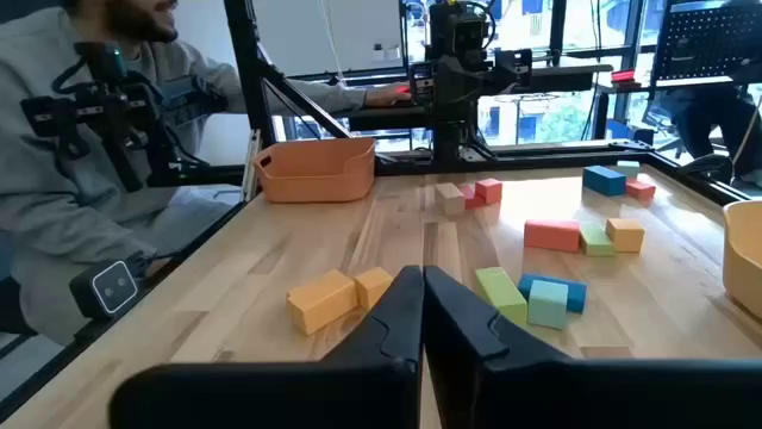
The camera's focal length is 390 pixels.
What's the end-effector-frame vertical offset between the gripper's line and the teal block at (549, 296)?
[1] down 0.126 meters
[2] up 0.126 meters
[1] down 0.126 meters
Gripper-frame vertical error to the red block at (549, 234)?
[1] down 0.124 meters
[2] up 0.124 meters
[1] down 0.124 meters
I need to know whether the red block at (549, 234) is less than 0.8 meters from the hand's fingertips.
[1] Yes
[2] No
[1] Yes
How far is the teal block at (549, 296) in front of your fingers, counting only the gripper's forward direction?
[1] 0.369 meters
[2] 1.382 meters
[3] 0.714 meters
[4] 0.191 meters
[4] 0.191 meters
